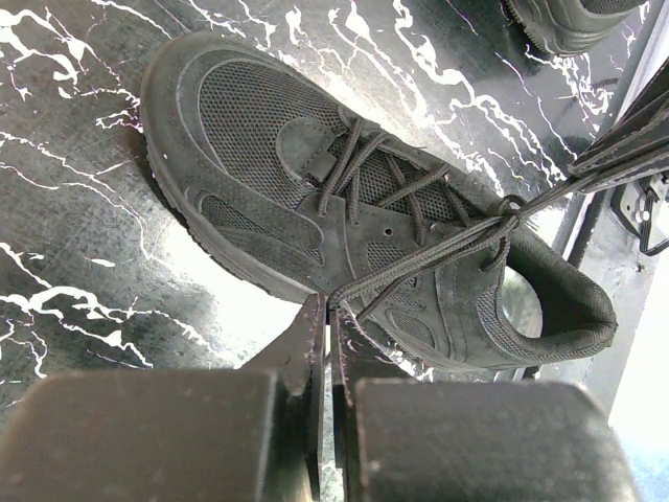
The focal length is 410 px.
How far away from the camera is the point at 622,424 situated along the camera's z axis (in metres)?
0.415

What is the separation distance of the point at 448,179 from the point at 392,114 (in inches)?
5.06

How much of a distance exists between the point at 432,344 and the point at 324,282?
2.93 inches

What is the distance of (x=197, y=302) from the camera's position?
0.227 m

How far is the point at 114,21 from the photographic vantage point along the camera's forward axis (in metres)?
0.210

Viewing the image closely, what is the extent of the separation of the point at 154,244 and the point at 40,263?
0.169 ft

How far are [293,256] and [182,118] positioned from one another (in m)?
0.079

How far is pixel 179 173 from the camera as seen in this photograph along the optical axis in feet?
0.602

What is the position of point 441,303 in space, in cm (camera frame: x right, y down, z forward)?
(5.2, 2.4, 19.9)

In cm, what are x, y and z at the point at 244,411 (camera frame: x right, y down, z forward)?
(-0.8, 1.3, 3.3)

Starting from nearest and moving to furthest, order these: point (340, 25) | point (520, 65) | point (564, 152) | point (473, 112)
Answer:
point (340, 25)
point (473, 112)
point (520, 65)
point (564, 152)

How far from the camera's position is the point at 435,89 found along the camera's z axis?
12.20 inches

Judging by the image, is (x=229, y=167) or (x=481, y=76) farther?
(x=481, y=76)

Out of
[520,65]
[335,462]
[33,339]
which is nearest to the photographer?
[335,462]

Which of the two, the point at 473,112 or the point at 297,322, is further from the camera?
the point at 473,112

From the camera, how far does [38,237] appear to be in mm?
194

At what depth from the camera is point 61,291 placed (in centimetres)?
19.8

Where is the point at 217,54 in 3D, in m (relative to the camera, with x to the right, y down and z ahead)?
(-0.051, -0.086, 0.173)

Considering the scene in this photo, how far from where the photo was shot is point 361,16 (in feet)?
0.917

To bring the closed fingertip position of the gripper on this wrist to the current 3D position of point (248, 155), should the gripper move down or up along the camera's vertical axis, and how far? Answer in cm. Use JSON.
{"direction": "up", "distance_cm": 6.3}

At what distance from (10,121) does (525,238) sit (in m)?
0.265

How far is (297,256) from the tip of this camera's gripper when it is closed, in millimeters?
56

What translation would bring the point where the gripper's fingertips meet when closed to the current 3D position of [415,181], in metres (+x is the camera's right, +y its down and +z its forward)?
(0.037, -0.052, 0.031)

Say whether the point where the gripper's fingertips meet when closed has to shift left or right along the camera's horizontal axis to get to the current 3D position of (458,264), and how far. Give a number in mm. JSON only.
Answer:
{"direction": "right", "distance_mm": 57}

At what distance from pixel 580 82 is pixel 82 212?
0.443 m

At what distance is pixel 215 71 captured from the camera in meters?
0.173

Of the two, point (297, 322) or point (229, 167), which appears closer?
point (297, 322)
